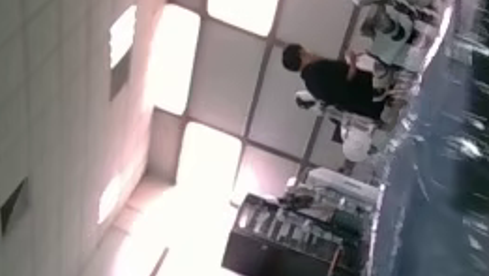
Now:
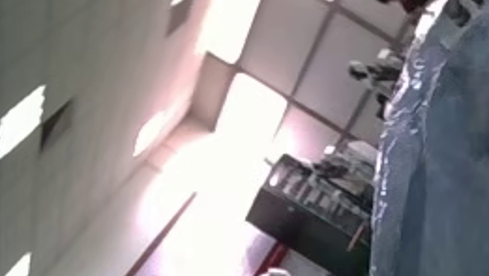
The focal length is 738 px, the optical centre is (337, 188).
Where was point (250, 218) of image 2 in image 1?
[225, 264]
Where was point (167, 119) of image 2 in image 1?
[126, 180]
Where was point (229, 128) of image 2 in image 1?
[189, 178]
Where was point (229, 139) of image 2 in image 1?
[191, 189]
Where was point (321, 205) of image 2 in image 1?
[293, 238]
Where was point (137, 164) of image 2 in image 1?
[104, 230]
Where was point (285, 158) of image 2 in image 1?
[250, 198]
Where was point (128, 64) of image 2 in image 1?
[77, 134]
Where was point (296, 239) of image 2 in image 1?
[275, 275]
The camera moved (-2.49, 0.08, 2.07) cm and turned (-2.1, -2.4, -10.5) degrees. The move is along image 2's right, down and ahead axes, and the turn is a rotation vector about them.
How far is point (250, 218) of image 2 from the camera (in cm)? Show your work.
In image 1: (225, 264)
Lens distortion: small
Corrected for the turn = (225, 264) rotated by (2.1, 2.4, 10.5) degrees = (247, 218)
Parallax in x = 247 - 250 = -3 px, too small to triangulate
Estimated depth ≈ 880.2 cm
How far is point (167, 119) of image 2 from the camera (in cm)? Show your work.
In image 1: (126, 180)
Lens distortion: small
Corrected for the turn = (126, 180) rotated by (2.1, 2.4, 10.5) degrees = (166, 118)
Parallax in x = 166 - 167 = -1 px, too small to triangulate
Estimated depth ≈ 960.4 cm
